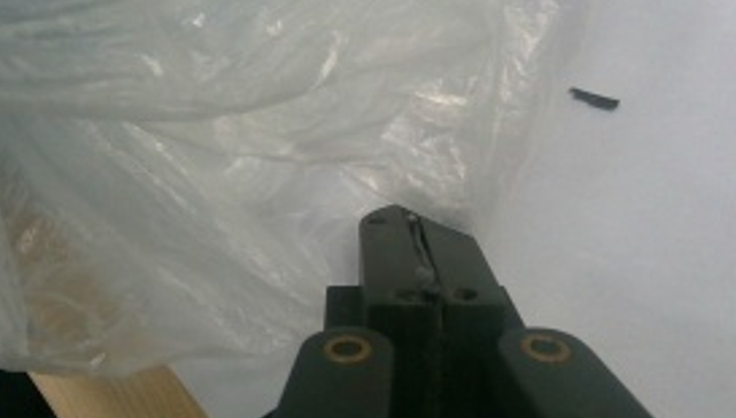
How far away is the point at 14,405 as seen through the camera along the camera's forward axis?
8.06 inches

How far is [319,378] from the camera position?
65 mm

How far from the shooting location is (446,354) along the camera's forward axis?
0.080 m

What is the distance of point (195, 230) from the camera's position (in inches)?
6.28

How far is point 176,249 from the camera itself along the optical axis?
0.524ft

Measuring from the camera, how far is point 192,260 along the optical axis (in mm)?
158

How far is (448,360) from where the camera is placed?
0.262 feet

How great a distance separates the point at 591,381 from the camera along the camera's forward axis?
0.066 m

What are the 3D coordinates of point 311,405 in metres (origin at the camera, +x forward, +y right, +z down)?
(0.061, -0.006, 0.021)

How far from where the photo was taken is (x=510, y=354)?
7.0 cm
